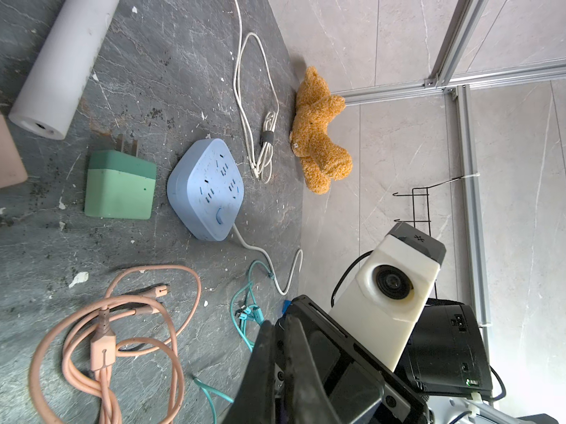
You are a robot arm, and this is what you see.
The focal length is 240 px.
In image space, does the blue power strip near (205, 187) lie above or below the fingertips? above
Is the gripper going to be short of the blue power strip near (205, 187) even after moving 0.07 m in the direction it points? yes
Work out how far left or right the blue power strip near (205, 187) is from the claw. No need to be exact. 0.08 m to the left
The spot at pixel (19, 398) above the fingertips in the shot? no
